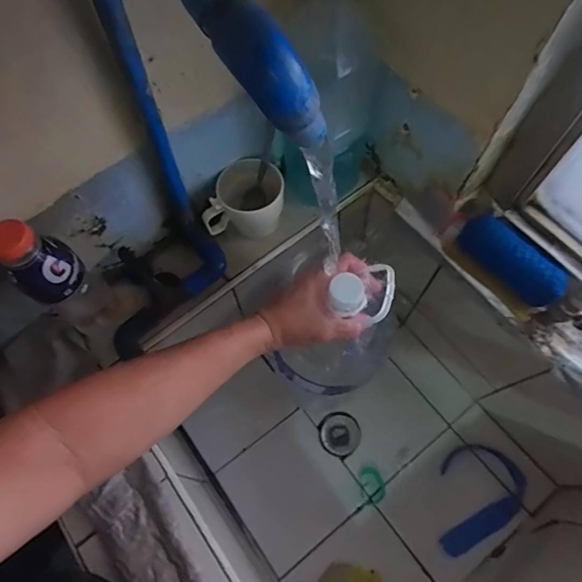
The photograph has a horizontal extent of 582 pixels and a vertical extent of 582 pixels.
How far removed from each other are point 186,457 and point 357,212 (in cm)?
49.1

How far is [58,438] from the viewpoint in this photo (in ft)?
1.09

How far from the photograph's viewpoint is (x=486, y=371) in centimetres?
72.6

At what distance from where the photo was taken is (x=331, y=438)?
2.657 feet

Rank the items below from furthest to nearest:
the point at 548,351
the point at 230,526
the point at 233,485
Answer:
the point at 233,485 → the point at 230,526 → the point at 548,351

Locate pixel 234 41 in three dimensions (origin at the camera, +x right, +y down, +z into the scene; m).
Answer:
(-0.023, -0.100, 0.172)

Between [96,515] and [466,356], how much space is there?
1.956 ft

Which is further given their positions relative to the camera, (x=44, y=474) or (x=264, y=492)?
(x=264, y=492)

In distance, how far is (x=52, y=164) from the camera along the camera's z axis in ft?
1.51

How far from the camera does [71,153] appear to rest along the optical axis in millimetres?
475

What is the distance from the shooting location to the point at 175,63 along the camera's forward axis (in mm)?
418

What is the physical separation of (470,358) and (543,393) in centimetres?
16.1

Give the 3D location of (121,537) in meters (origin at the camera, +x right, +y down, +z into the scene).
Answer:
(-0.183, 0.266, 0.465)

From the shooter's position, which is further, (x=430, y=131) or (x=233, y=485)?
(x=233, y=485)

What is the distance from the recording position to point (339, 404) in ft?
2.71

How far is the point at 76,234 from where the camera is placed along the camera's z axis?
1.614 feet

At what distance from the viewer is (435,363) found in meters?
0.85

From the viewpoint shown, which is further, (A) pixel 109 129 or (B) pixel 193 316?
(B) pixel 193 316

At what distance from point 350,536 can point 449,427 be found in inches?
10.44

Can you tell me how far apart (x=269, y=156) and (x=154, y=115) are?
0.20 meters

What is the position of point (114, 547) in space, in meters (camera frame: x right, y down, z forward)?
(-0.189, 0.276, 0.461)

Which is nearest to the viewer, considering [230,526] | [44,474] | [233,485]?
[44,474]

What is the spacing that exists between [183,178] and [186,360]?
0.24 meters
